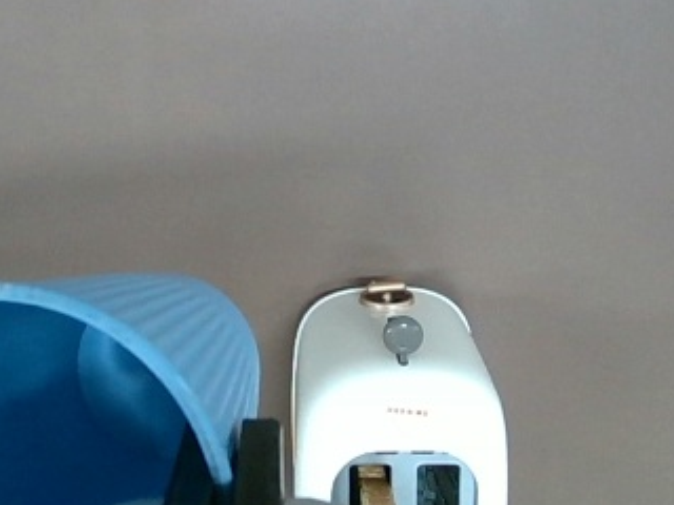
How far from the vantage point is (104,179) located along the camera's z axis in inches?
24.26

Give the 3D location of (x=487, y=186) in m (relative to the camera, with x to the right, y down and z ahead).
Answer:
(0.113, -0.051, 0.622)

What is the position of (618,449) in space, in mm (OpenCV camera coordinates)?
(225, 157, 688)

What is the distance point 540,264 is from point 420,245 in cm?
9.4

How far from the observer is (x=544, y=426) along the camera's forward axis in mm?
682

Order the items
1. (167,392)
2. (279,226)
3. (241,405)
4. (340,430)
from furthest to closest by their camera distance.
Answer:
(279,226)
(340,430)
(167,392)
(241,405)

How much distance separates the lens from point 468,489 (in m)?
0.52

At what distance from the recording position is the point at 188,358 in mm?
154

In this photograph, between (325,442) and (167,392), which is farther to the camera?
(325,442)

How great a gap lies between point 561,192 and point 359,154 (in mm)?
155

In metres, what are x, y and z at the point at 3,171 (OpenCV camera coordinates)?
(-0.259, -0.062, 0.613)

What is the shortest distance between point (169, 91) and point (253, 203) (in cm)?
10.6

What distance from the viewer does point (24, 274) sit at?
0.64 metres

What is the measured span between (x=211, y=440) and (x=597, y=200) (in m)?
0.54

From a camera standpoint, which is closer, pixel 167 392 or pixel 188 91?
pixel 167 392

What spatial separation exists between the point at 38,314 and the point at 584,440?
55.6cm

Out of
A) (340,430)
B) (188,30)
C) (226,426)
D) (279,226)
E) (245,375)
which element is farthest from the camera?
(279,226)

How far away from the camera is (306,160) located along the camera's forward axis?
615mm

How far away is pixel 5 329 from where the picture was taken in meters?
0.21

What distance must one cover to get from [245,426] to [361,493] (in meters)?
0.38

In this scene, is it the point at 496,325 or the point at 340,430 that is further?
the point at 496,325

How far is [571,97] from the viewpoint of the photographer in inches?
23.77

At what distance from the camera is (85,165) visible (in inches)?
24.12
